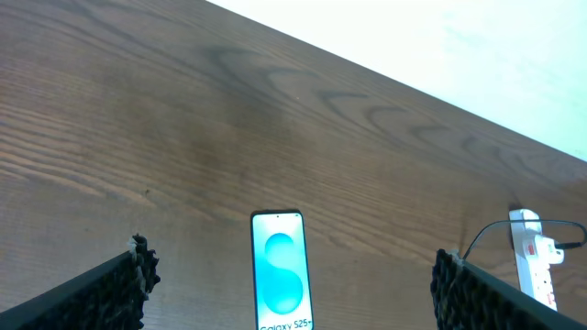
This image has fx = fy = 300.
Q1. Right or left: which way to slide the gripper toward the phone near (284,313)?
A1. Left

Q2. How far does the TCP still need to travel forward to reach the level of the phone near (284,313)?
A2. 187 mm

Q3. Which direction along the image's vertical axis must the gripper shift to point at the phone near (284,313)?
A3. Down

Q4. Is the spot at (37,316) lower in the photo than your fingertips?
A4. Yes

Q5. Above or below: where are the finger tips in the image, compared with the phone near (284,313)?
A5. Above

